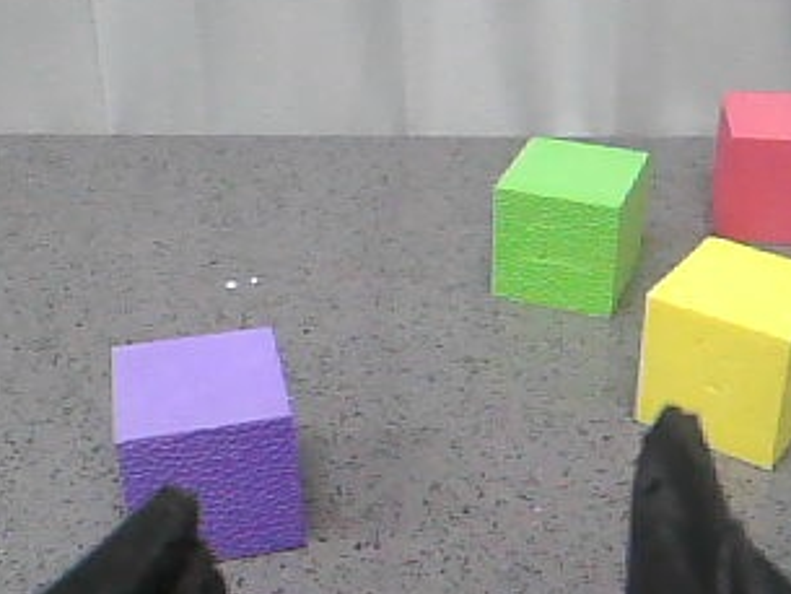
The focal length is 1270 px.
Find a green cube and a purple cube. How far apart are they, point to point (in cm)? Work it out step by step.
Green cube: pixel (574, 198), depth ≈ 57.8 cm
Purple cube: pixel (203, 413), depth ≈ 43.8 cm
Gap across the image ≈ 16.6 cm
Depth gap = 57.8 − 43.8 = 14.0 cm
Total distance = √(gap across the image² + depth gap²) = √(16.6² + 14.0²) = 21.7 cm
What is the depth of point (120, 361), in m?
0.466
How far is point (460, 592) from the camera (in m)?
0.448
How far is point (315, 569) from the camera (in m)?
0.459
